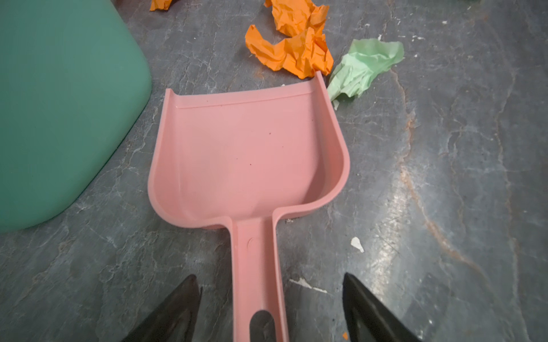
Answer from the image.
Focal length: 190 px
### To reach the orange scrap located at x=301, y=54, what x, y, z offset in millimeters should be added to the fingertip position? Axes are the camera's: x right, y down, z forward.
31, -164, 99

### Work out the vector from the gripper's fingertips to the pink dustpan, giving x, y, z in millimeters along the camera axes x right, y down, z forward.
-16, -61, 69

